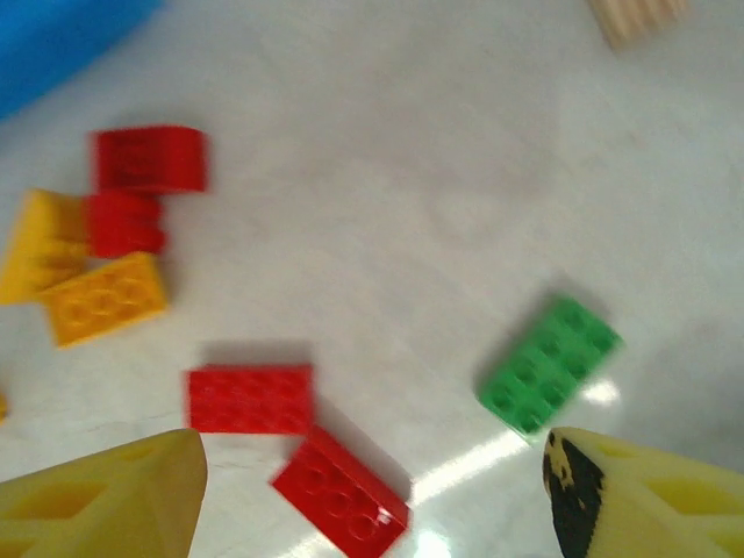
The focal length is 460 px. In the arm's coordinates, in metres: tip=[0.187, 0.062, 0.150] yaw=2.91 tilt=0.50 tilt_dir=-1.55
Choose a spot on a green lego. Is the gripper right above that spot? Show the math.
Green lego: pixel (526, 388)
Spot straight below the gripper: (411, 355)
Error right in the picture ≈ 0.052 m
Error up in the picture ≈ -0.012 m
Picture right, in the arm's axes = (cos(yaw), sin(yaw)) = (cos(2.91), sin(2.91)) = (-0.973, 0.230)
Picture up, in the arm's axes = (-sin(yaw), cos(yaw)) = (-0.230, -0.973)
Move = error right × picture right + error up × picture up = 0.052 × (-0.973, 0.230) + (-0.012) × (-0.230, -0.973) = (-0.048, 0.024) m
Goal = tip + move = (0.187, 0.062) + (-0.048, 0.024) = (0.139, 0.086) m
Length of the move = √((-0.048)² + 0.024²) = 0.054 m
Lined up (within 0.02 m)? 0.054 ≥ 0.02, so no
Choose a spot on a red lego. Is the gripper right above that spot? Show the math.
Red lego: pixel (331, 488)
Spot straight below the gripper: (411, 355)
Error right in the picture ≈ -0.038 m
Error up in the picture ≈ -0.061 m
Picture right, in the arm's axes = (cos(yaw), sin(yaw)) = (cos(2.91), sin(2.91)) = (-0.973, 0.230)
Picture up, in the arm's axes = (-sin(yaw), cos(yaw)) = (-0.230, -0.973)
Move = error right × picture right + error up × picture up = -0.038 × (-0.973, 0.230) + (-0.061) × (-0.230, -0.973) = (0.051, 0.051) m
Goal = tip + move = (0.187, 0.062) + (0.051, 0.051) = (0.238, 0.113) m
Length of the move = √(0.051² + 0.051²) = 0.072 m
Lined up (within 0.02 m)? 0.072 ≥ 0.02, so no
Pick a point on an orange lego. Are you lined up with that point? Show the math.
Orange lego: pixel (117, 295)
Spot straight below the gripper: (411, 355)
Error right in the picture ≈ -0.148 m
Error up in the picture ≈ 0.033 m
Picture right, in the arm's axes = (cos(yaw), sin(yaw)) = (cos(2.91), sin(2.91)) = (-0.973, 0.230)
Picture up, in the arm's axes = (-sin(yaw), cos(yaw)) = (-0.230, -0.973)
Move = error right × picture right + error up × picture up = -0.148 × (-0.973, 0.230) + 0.033 × (-0.230, -0.973) = (0.136, -0.066) m
Goal = tip + move = (0.187, 0.062) + (0.136, -0.066) = (0.323, -0.004) m
Length of the move = √(0.136² + (-0.066)²) = 0.151 m
Lined up (within 0.02 m)? 0.151 ≥ 0.02, so no
